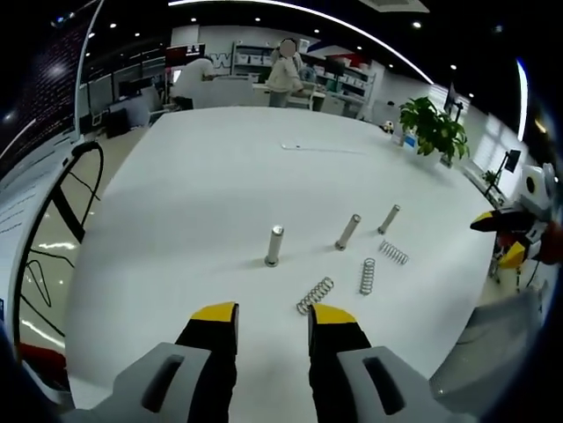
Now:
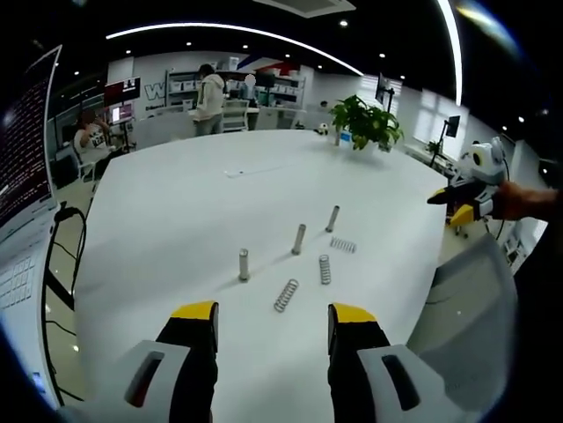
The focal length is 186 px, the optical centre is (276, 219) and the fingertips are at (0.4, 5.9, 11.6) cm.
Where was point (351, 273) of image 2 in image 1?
[394, 288]
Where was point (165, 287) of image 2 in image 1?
[180, 250]
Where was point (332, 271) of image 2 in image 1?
[375, 281]
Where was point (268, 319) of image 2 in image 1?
[289, 319]
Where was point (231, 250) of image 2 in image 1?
[265, 226]
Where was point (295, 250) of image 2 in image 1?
[339, 244]
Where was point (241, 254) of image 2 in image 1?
[275, 231]
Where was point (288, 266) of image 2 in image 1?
[326, 261]
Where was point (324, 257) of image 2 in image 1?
[369, 261]
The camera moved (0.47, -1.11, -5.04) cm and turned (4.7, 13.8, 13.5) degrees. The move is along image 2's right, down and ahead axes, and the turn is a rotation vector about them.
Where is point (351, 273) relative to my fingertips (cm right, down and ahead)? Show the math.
Match in image 1: (394, 288)
Lens distortion: too large to triangulate
Estimated depth ≈ 29.1 cm
Right of the camera ≈ 12.8 cm
Down from the camera ≈ 9.3 cm
Offset = (right, down, depth) − fingertips = (12.8, 9.3, 29.1) − (0.4, 5.9, 11.6) = (12.4, 3.4, 17.5) cm
Between the fingers? no
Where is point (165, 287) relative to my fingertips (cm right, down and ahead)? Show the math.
Match in image 1: (180, 250)
Lens distortion: too large to triangulate
Estimated depth ≈ 22.7 cm
Right of the camera ≈ -16.5 cm
Down from the camera ≈ 10.1 cm
Offset = (right, down, depth) − fingertips = (-16.5, 10.1, 22.7) − (0.4, 5.9, 11.6) = (-16.9, 4.2, 11.1) cm
Between the fingers? no
